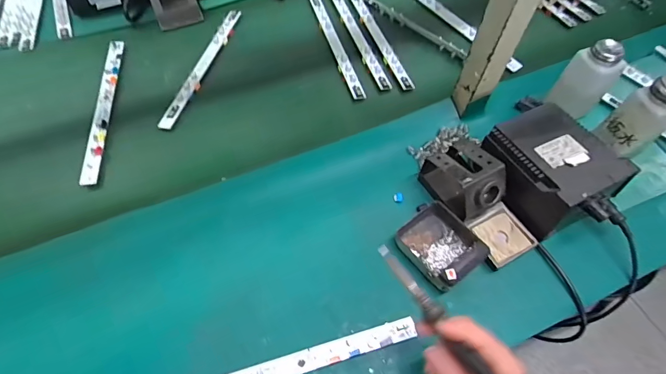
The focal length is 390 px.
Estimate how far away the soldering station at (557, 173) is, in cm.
50.2
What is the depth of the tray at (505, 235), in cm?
50.0
